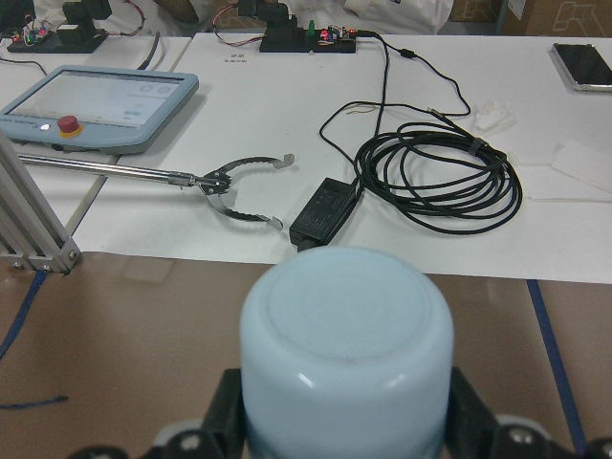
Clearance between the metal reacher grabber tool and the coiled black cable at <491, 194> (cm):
9 centimeters
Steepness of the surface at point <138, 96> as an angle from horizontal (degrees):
1°
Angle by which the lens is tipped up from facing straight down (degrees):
42°
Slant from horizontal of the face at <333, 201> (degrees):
3°
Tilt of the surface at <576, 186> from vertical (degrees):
90°
